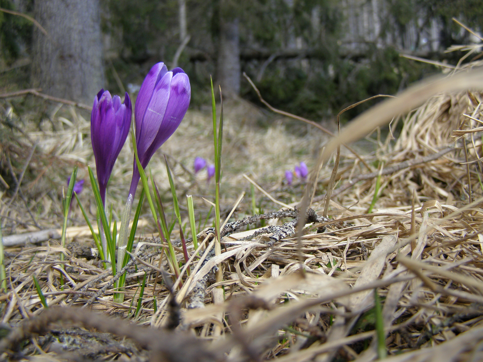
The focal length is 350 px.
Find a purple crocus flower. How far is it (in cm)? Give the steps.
Position in the image: (158, 112)
Opposite edges: (131, 194), (174, 68)
Size in the image = √((174 − 131)² + (194 − 68)²) = 133 px
Physical size ≈ 5.3 cm
Distance from the camera = focal length × physical size ÷ size in the image = 350 × 5.3 ÷ 133 = 13.9 cm
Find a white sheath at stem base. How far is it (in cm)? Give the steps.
Position in the image: (123, 242)
Opposite edges: (116, 301), (130, 193)
Size in the image = √((130 − 116)² + (301 − 193)²) = 109 px
Physical size ≈ 4.5 cm
Distance from the camera = focal length × physical size ÷ size in the image = 350 × 4.5 ÷ 109 = 14.4 cm
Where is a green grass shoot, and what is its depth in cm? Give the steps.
Position in the image: (103, 220)
Opposite edges: (89, 166), (114, 270)
Size in the image = √((114 − 89)² + (270 − 166)²) = 107 px
Physical size ≈ 4.4 cm
Distance from the camera = focal length × physical size ÷ size in the image = 350 × 4.4 ÷ 107 = 14.4 cm
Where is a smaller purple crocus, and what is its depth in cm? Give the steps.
Position in the image: (108, 133)
Opposite edges: (102, 203), (110, 93)
Size in the image = √((110 − 102)² + (203 − 93)²) = 110 px
Physical size ≈ 4.6 cm
Distance from the camera = focal length × physical size ÷ size in the image = 350 × 4.6 ÷ 110 = 14.6 cm
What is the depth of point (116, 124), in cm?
14.4
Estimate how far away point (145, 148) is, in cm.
14.3
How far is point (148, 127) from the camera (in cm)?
13.9
